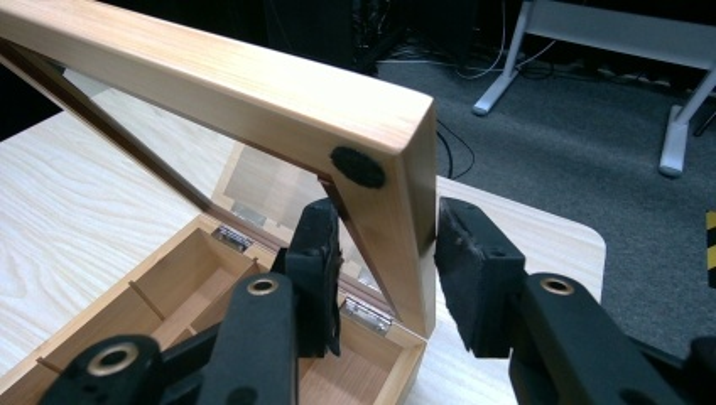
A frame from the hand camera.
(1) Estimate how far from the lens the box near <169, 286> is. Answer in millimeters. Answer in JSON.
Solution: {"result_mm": 320}
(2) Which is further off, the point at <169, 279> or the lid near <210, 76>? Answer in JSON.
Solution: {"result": "point at <169, 279>"}
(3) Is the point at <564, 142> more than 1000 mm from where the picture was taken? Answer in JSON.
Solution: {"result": true}
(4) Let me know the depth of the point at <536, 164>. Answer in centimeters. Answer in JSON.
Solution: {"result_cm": 142.5}
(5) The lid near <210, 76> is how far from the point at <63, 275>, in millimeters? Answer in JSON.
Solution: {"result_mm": 421}
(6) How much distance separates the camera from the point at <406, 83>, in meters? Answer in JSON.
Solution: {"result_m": 1.846}
